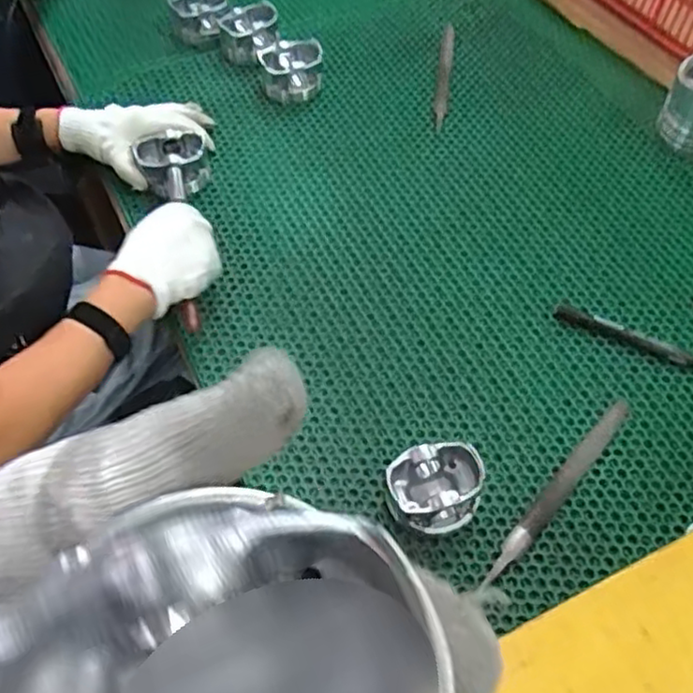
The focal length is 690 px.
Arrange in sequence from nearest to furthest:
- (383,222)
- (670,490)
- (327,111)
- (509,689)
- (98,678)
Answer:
(98,678), (509,689), (670,490), (383,222), (327,111)

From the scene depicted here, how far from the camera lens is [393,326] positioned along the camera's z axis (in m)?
0.719

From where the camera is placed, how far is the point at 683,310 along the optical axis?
28.42 inches

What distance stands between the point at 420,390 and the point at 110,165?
450 mm

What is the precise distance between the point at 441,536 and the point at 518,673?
0.692 ft

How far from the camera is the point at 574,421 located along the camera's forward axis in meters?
0.657

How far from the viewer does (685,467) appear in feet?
2.076

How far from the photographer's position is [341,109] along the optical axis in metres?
0.899

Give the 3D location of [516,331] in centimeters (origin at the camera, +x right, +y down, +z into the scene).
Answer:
(17.6, -1.5, 71.3)

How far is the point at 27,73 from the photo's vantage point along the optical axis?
37.78 inches

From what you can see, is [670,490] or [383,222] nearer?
[670,490]

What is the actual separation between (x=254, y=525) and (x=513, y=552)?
502 mm

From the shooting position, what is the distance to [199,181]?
2.650ft

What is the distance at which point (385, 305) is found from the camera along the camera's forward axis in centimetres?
73.2

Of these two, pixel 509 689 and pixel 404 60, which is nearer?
pixel 509 689

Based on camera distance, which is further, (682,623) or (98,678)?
(682,623)

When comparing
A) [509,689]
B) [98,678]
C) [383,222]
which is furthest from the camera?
[383,222]

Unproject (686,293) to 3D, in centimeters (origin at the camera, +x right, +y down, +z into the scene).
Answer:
(36.2, -5.6, 73.2)

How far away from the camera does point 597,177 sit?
0.830 m

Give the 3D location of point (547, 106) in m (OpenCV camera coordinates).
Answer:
(0.263, -0.315, 0.903)

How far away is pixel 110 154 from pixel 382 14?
0.466m

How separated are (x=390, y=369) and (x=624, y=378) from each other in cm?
22.9
